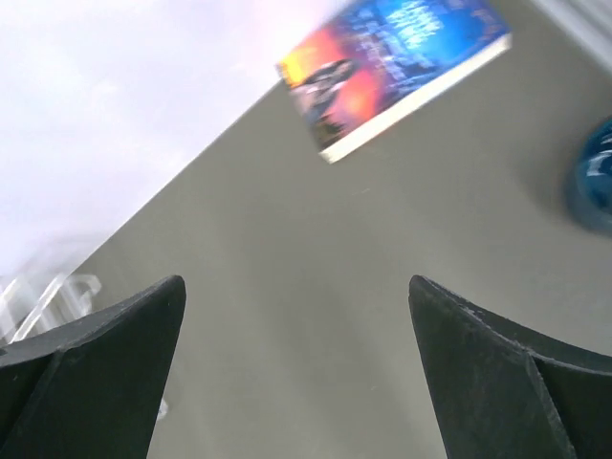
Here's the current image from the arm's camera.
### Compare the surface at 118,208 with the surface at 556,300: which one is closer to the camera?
The surface at 556,300

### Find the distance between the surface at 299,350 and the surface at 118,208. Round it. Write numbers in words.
Thirty-four centimetres

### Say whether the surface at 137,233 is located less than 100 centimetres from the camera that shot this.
Yes

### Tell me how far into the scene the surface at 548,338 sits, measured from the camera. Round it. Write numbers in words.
Nine centimetres

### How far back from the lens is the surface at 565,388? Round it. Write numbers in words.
Six centimetres

